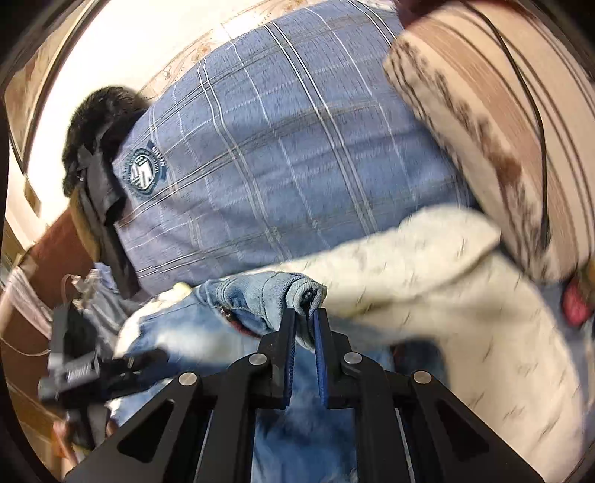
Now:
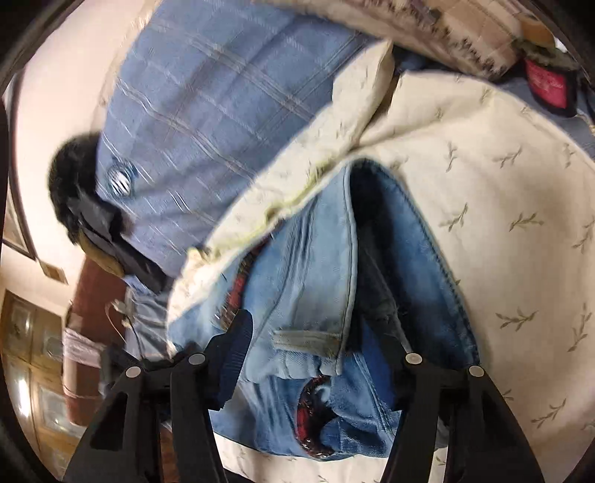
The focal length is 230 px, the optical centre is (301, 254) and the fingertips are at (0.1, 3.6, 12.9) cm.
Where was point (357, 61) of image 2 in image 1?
[453, 221]
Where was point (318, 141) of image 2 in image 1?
[380, 274]
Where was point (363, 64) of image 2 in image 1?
[462, 233]
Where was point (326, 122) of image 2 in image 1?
[396, 261]
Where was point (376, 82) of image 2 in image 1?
[468, 262]
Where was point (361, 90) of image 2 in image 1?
[453, 262]
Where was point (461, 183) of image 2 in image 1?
[486, 375]
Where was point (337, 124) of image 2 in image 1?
[408, 272]
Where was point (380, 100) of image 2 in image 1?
[461, 278]
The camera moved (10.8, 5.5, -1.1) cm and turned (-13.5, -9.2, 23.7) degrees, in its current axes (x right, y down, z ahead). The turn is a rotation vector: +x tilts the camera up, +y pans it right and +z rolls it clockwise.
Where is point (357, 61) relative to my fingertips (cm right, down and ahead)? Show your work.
Same point in image 1: (453, 221)
Lens distortion: too large to triangulate
Depth ≈ 18.5 cm
Right of the camera ≈ 6.3 cm
Down from the camera ≈ -21.9 cm
Offset = (right, down, depth) − fingertips = (6.3, -21.9, 18.5) − (0.1, 3.6, 12.9) = (6.2, -25.5, 5.6) cm
Between the fingers? no
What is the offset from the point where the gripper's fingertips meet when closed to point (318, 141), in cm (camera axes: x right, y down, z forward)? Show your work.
Same point in image 1: (380, 274)
Lens distortion: small
Without the rotation = (380, 274) rotated by (13.5, 9.2, -23.7) degrees = (416, 175)
Shift in x = 416 − 318 = 98 px
Pixels from centre = 416 − 301 = 115 px
Depth = (focal length × move right − pixels from centre × move ahead) ÷ shift = (230 × 10.8 − 115 × (-1.1)) ÷ 98 = (2484 − (-126.5)) ÷ 98 = 2610.5 ÷ 98 = 26.6 cm
Right of the camera ≈ 2.1 cm
Down from the camera ≈ -14.4 cm
Offset = (right, down, depth) − fingertips = (2.1, -14.4, 26.6) − (0.1, 3.6, 12.9) = (2.0, -18.0, 13.7) cm
Between the fingers? no
